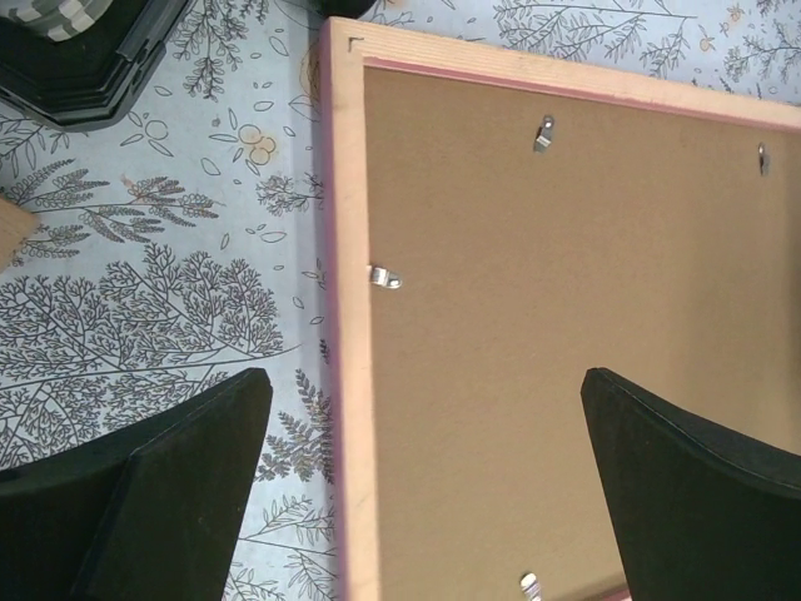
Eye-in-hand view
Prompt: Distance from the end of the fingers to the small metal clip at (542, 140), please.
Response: 19.5 cm

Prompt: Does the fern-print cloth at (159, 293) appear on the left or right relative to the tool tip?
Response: Left

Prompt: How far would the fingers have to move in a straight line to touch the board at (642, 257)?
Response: 23.8 cm

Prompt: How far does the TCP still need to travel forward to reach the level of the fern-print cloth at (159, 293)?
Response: 6.5 cm

